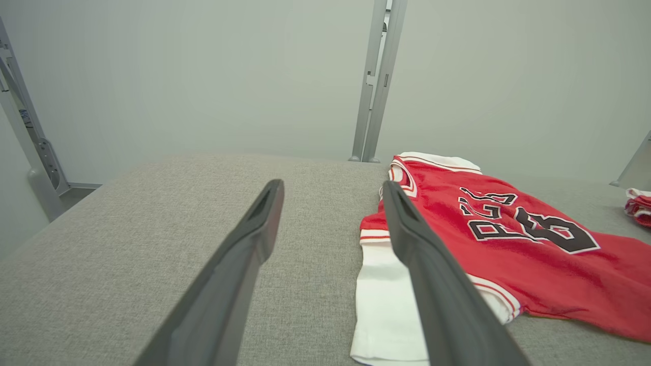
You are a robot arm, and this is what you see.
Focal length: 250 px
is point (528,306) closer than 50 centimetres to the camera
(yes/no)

yes

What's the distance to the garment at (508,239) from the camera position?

approx. 27.2 centimetres

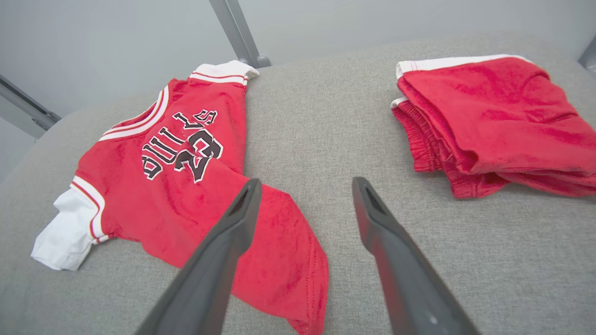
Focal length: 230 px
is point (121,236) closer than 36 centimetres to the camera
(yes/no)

yes

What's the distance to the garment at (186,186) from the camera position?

approx. 25.5 centimetres

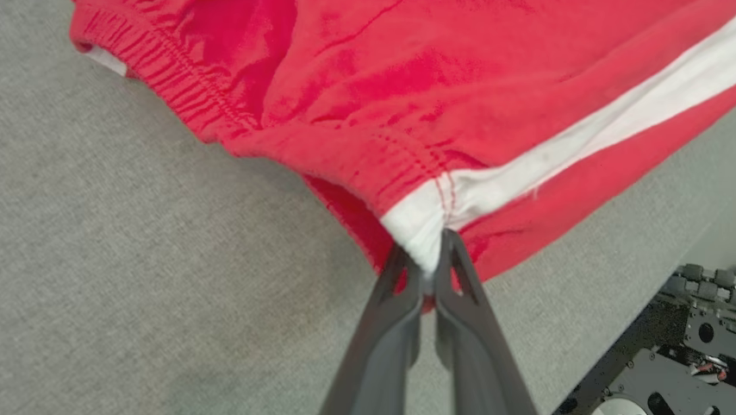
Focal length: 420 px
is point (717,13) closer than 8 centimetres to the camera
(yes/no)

no

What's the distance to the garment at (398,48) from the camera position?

approx. 19.3 centimetres

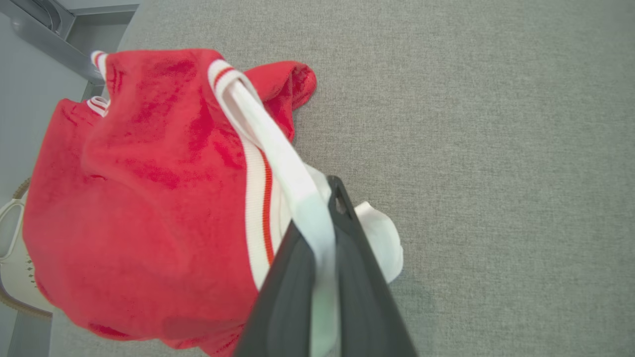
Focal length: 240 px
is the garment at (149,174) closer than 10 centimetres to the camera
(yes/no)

no

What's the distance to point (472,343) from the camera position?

approx. 15.1 centimetres

